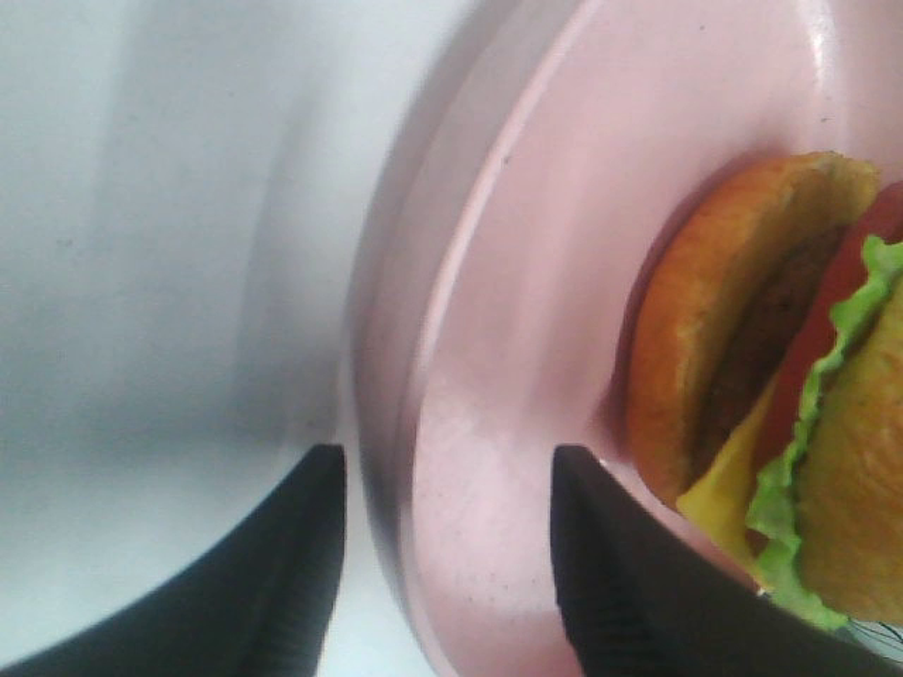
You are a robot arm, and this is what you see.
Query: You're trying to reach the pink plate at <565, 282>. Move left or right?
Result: Right.
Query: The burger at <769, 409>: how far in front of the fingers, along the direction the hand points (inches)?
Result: 1.1 inches.
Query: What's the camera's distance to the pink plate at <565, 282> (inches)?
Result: 6.4 inches.
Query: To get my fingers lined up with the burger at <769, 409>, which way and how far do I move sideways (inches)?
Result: Right 2.6 inches.
